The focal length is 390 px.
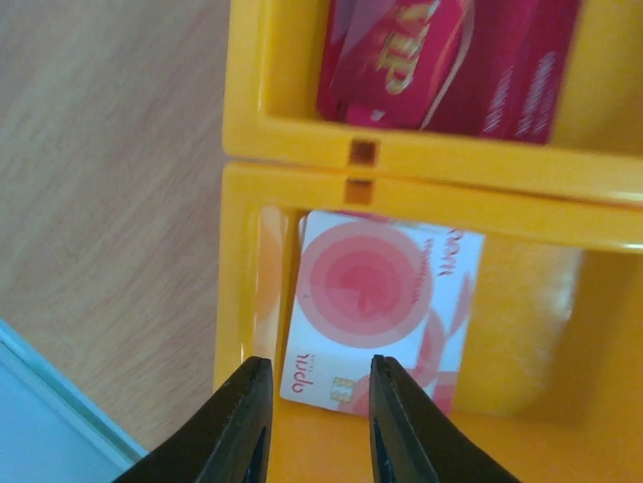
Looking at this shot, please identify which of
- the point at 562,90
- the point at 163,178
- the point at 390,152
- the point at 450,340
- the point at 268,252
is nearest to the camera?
the point at 390,152

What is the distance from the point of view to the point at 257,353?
0.121 meters

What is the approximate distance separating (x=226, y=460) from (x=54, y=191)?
0.181 m

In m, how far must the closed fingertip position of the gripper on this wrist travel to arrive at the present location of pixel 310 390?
0.082

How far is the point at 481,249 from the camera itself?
16.6 cm

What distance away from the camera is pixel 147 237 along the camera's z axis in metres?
0.188

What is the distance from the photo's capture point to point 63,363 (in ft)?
0.698

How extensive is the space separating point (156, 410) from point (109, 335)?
0.158 feet

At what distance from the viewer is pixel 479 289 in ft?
0.557

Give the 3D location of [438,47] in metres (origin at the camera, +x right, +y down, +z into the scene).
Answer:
(0.039, -0.062, 0.127)

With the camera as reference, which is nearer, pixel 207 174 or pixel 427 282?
pixel 427 282

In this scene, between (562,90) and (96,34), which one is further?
(96,34)

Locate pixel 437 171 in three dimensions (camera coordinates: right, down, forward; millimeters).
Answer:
(28, -16, 91)

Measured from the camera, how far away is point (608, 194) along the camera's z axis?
0.088 metres

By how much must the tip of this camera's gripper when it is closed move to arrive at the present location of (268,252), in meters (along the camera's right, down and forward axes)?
(-0.015, -0.030, 0.019)

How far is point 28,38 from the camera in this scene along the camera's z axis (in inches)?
6.87

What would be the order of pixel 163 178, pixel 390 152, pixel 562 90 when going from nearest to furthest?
pixel 390 152 < pixel 562 90 < pixel 163 178

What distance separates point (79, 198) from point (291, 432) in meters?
0.146

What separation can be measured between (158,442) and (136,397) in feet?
0.096

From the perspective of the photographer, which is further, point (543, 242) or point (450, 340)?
point (450, 340)

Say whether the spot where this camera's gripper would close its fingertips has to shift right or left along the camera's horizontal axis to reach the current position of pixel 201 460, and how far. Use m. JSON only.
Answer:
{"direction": "left", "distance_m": 0.017}

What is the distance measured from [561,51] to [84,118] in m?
0.195

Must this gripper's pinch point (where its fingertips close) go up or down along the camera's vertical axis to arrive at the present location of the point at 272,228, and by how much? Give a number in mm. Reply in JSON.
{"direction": "up", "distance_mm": 37}

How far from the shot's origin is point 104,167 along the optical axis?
0.600ft

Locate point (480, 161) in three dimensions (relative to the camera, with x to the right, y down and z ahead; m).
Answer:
(0.037, -0.018, 0.090)

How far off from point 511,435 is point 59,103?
0.251 metres

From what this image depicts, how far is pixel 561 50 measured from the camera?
0.432ft
